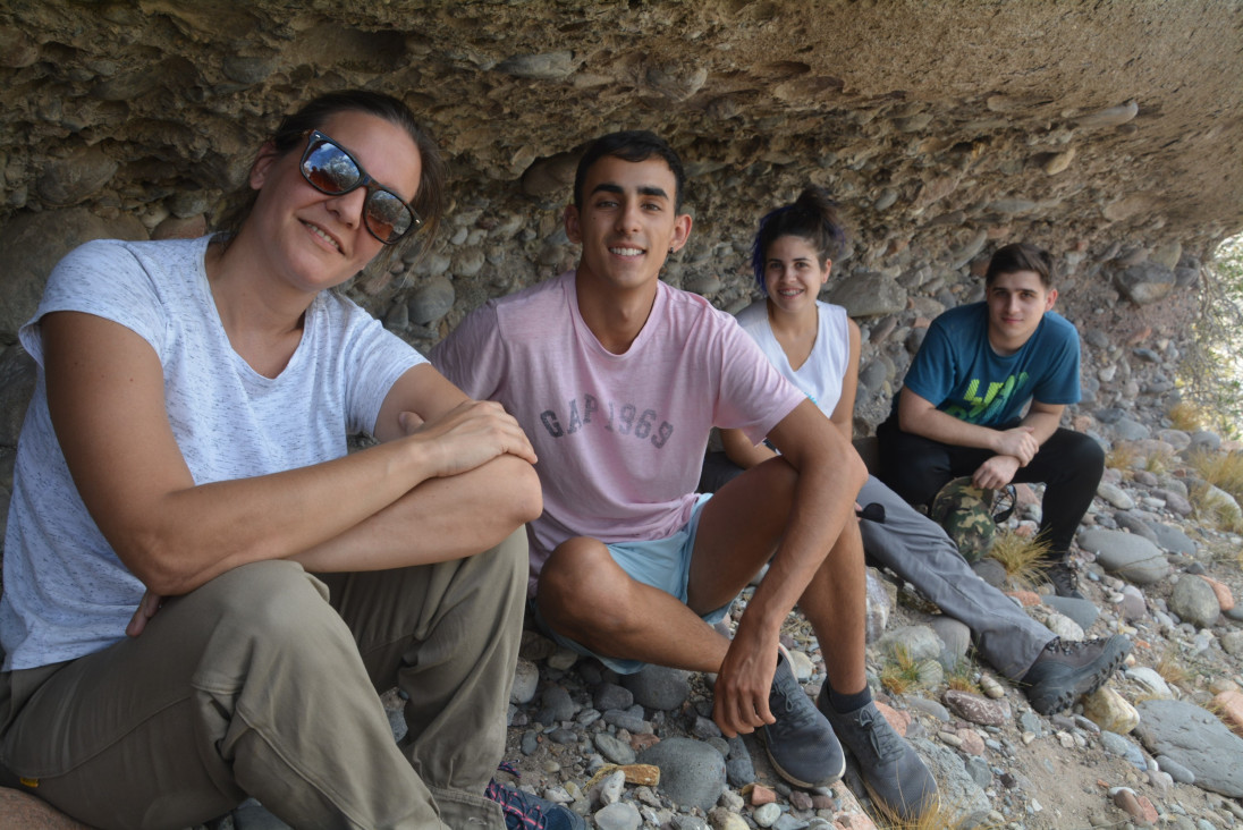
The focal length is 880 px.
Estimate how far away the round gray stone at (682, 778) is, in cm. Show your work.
Edges: (639, 760), (725, 760)
Real span ~ 21.3 cm
Span in pixels = 725 - 639 = 86 px
Distance = focal length * real span / span in pixels = 880 * 21.3 / 86 = 218.0 cm
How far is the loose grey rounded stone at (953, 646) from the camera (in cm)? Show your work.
Edges: (939, 615), (952, 670)
Real span ~ 20.4 cm
Span in pixels = sqrt((952 - 939)**2 + (670 - 615)**2) = 57 px
Distance = focal length * real span / span in pixels = 880 * 20.4 / 57 = 314.9 cm
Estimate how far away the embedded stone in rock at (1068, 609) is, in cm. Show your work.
Edges: (1042, 596), (1089, 628)
Real span ~ 23.6 cm
Span in pixels = sqrt((1089 - 1042)**2 + (628 - 596)**2) = 57 px
Distance = focal length * real span / span in pixels = 880 * 23.6 / 57 = 364.4 cm
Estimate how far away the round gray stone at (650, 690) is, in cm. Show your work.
Edges: (620, 682), (689, 693)
Real span ~ 19.9 cm
Span in pixels = sqrt((689 - 620)**2 + (693 - 682)**2) = 70 px
Distance = focal length * real span / span in pixels = 880 * 19.9 / 70 = 250.2 cm
